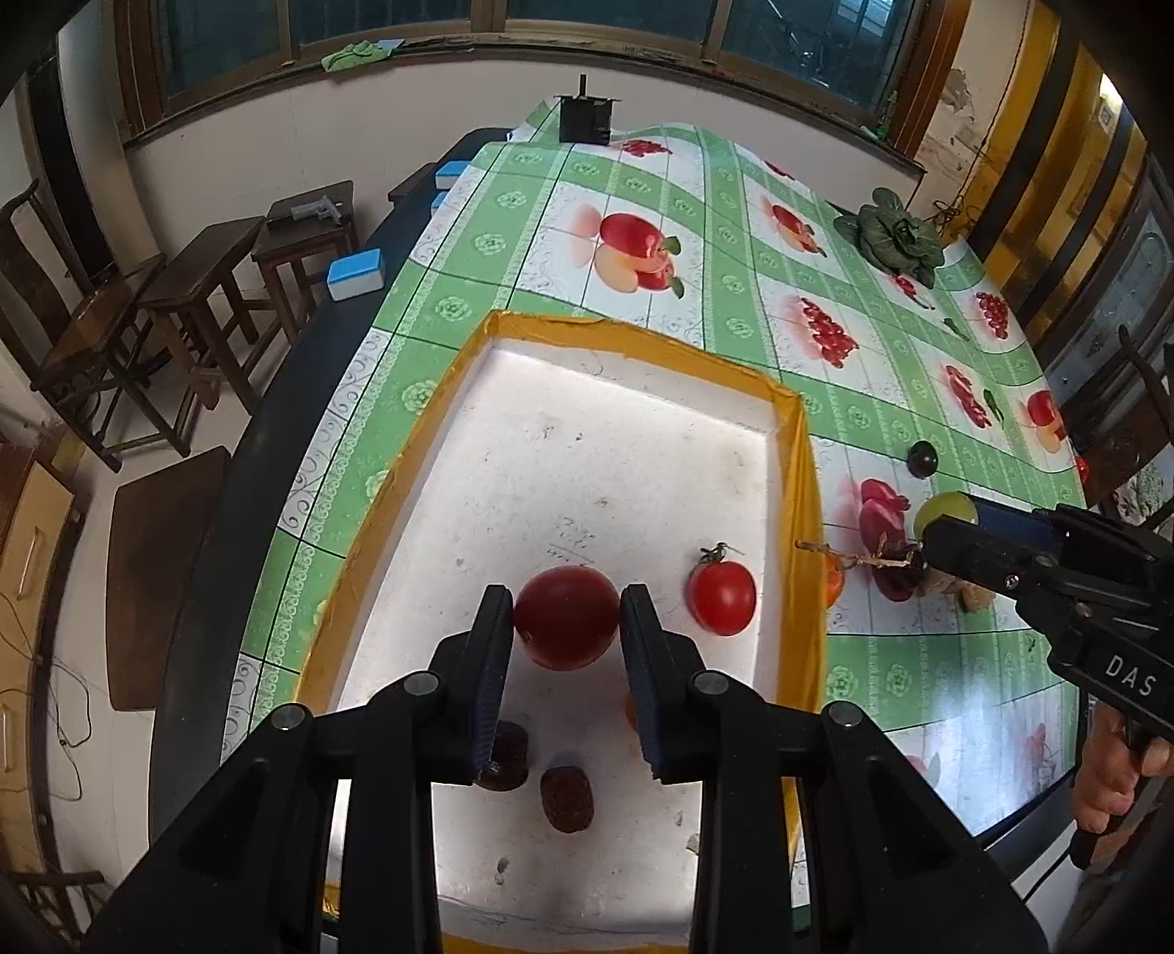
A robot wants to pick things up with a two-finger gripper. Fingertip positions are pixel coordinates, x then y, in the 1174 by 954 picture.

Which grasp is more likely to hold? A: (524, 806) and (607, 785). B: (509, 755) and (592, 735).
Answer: A

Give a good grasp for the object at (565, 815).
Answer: [[516, 803], [614, 790]]

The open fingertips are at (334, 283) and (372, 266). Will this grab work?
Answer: No

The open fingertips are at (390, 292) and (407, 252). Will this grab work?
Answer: No

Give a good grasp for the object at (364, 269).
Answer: [[318, 305], [393, 255]]

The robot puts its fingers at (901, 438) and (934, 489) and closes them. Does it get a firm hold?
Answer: Yes

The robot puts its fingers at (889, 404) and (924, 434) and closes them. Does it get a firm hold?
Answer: No

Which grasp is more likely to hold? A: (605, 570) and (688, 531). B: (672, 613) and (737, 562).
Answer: B

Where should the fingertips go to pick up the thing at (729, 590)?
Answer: [[676, 671], [738, 522]]

